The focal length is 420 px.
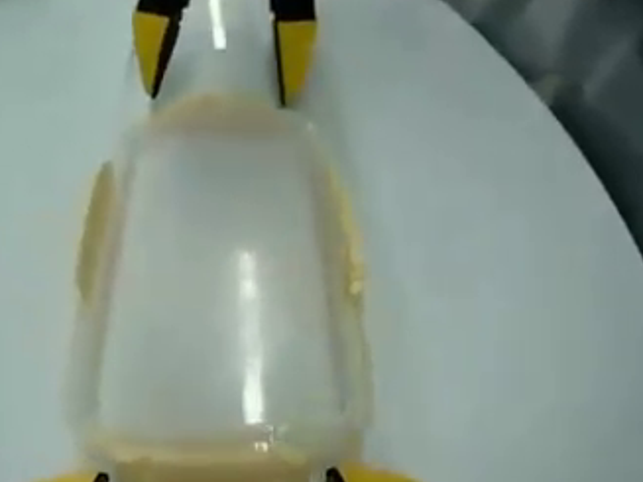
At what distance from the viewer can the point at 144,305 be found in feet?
0.50

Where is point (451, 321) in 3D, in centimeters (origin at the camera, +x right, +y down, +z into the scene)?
(5.7, 3.3, 17.1)

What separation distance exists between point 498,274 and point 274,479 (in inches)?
5.34

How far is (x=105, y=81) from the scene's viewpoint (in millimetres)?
243

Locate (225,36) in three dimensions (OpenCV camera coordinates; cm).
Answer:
(-6.6, -15.9, 29.0)

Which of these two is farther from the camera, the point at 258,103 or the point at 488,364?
the point at 258,103

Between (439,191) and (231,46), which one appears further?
(231,46)

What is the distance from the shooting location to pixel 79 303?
0.15 m

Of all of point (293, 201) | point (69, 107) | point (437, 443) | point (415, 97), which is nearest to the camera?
point (437, 443)

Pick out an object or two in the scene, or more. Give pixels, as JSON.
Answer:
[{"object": "clear plastic food container", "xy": [221, 278]}]

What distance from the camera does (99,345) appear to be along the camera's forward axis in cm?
14.0

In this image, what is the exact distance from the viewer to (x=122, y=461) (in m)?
0.12

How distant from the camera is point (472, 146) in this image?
0.797 ft

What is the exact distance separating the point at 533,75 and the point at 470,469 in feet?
1.15

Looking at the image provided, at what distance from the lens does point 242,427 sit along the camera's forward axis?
0.13 m

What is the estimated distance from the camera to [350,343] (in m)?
0.16

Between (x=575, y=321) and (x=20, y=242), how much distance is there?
10.86 inches

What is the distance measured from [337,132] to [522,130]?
5.54 inches
